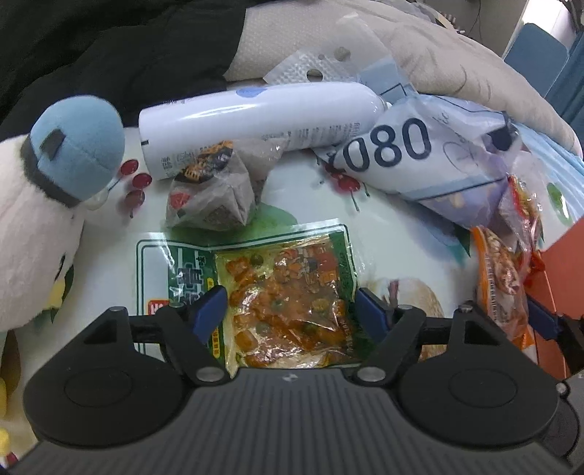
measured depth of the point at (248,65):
26.3 centimetres
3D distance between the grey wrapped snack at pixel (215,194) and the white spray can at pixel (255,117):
7.0 centimetres
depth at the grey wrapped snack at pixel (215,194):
14.3 centimetres
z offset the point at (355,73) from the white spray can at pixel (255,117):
8.3 centimetres
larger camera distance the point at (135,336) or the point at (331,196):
The point at (331,196)
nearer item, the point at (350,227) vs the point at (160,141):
The point at (160,141)
